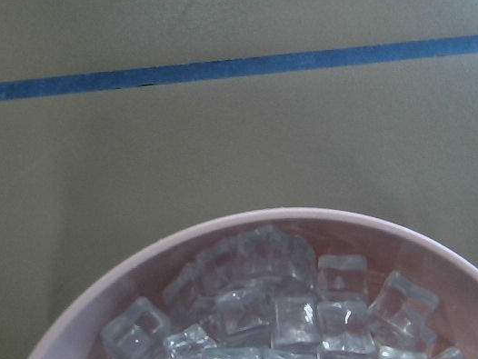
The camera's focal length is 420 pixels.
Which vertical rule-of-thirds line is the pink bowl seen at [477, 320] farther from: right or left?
left

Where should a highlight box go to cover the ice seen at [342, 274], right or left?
right

